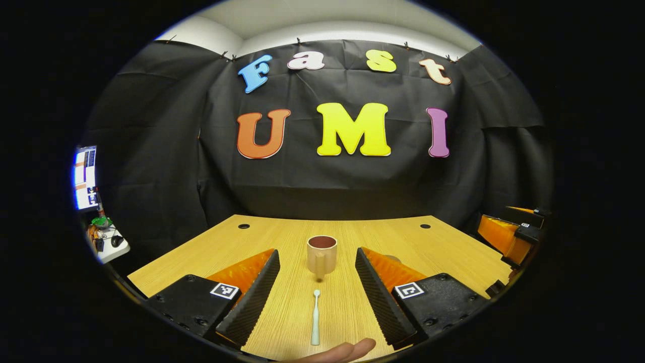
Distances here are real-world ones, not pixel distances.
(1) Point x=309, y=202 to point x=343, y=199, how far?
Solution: The real-world distance between point x=309, y=202 and point x=343, y=199 is approximately 154 mm.
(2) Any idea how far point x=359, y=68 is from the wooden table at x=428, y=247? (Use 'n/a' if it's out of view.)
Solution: From point x=359, y=68 to the wooden table at x=428, y=247 it is 1001 mm.
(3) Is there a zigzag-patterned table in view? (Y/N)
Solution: N
